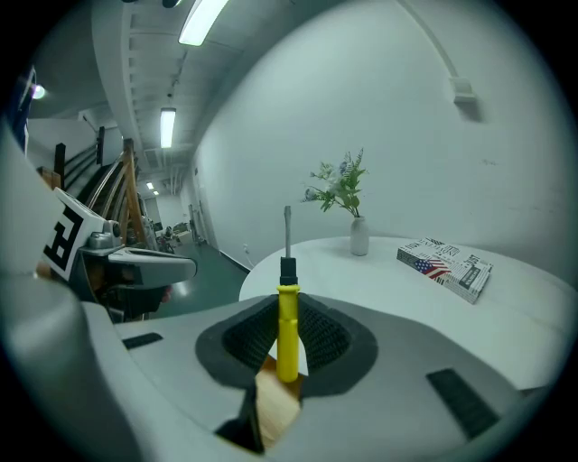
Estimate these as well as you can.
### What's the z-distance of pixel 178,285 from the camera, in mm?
about 1603 mm

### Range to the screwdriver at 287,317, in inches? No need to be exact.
about 4 in

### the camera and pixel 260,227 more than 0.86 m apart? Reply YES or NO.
YES

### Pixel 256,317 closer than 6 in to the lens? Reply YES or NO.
YES

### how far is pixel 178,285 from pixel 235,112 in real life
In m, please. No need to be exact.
about 2.33 m

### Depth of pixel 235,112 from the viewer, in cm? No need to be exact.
about 107 cm

